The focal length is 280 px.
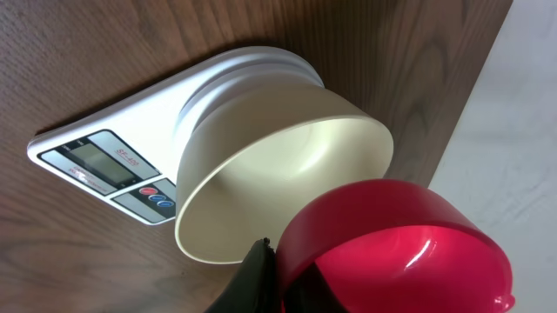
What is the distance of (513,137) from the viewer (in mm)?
395

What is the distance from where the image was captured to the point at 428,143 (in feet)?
1.62

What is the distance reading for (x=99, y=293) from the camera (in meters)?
0.41

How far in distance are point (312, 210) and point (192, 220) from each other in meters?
0.15

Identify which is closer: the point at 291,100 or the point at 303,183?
the point at 291,100

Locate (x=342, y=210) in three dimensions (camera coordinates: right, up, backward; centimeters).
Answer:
(1.7, -1.5, -7.7)

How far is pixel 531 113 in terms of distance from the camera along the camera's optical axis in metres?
0.35

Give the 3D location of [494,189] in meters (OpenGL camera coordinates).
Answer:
(0.368, -0.056, -0.482)

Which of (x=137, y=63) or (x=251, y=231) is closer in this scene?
(x=137, y=63)

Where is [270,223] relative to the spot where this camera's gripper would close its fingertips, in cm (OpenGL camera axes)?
(-1.0, -3.1, -18.0)

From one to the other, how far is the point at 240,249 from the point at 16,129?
185 millimetres

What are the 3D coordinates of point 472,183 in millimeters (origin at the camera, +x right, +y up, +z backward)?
(361, -49, -530)

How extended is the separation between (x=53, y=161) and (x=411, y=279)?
23.9cm

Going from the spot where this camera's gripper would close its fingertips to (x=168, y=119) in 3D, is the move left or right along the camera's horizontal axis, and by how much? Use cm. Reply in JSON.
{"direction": "left", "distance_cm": 8.1}

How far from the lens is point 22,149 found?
20.3 cm

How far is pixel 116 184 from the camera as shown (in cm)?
24.2

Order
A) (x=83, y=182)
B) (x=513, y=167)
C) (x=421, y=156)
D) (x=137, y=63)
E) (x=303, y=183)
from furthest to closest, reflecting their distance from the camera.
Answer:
(x=421, y=156), (x=513, y=167), (x=303, y=183), (x=83, y=182), (x=137, y=63)

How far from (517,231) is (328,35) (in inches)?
19.72

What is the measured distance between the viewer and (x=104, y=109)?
0.640 feet

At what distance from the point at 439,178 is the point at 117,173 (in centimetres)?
62.6

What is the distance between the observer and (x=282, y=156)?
0.27 meters

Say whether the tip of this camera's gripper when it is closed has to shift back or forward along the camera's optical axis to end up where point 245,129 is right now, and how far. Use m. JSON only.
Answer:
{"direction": "forward", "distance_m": 0.059}

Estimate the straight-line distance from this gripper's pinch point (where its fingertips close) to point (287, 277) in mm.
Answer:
25

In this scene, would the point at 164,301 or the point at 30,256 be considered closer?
the point at 30,256

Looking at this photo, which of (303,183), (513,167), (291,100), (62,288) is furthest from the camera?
(513,167)

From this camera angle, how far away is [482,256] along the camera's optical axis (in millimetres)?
84

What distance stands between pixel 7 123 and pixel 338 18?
9.84 inches
